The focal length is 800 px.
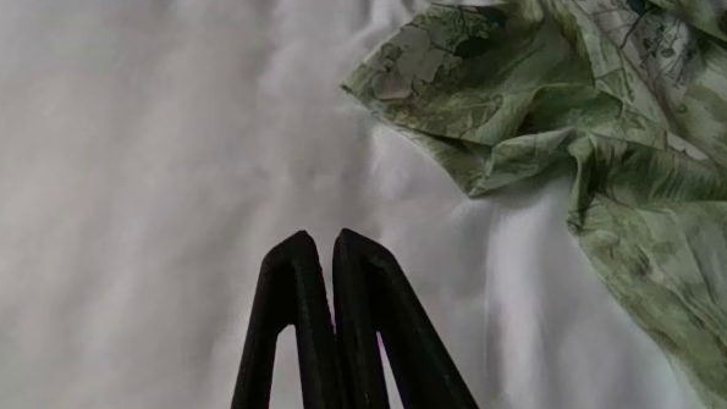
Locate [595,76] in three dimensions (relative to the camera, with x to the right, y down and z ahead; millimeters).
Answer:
(135, -74, 503)

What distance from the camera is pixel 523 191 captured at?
1.481 feet

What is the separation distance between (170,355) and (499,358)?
151mm

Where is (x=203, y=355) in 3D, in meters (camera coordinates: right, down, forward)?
(-0.073, 0.069, 0.346)

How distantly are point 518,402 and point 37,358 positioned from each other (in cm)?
21.6

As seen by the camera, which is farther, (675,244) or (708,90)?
(708,90)

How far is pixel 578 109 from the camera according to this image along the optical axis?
19.02 inches

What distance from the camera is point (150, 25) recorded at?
493 mm

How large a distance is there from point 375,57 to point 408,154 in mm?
57

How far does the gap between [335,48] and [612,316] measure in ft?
0.785

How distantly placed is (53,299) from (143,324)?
0.045 metres

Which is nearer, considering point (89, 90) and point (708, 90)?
point (89, 90)

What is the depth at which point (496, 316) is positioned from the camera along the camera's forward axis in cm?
38.8

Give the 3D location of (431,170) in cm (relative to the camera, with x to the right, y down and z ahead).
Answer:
(3.6, -1.8, 45.3)

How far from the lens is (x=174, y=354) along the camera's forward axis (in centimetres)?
34.4

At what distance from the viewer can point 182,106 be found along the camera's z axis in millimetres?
447

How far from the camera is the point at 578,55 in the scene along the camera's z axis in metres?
0.506

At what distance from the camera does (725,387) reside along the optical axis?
35.8 cm

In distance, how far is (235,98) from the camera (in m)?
0.462

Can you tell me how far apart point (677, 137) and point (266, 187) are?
0.736 feet

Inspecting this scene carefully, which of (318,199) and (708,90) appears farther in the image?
(708,90)
